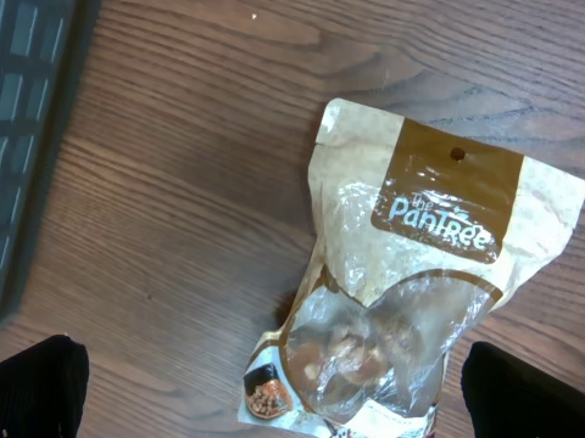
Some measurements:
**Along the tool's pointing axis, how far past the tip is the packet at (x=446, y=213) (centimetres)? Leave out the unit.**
12.1

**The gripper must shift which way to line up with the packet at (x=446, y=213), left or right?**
right

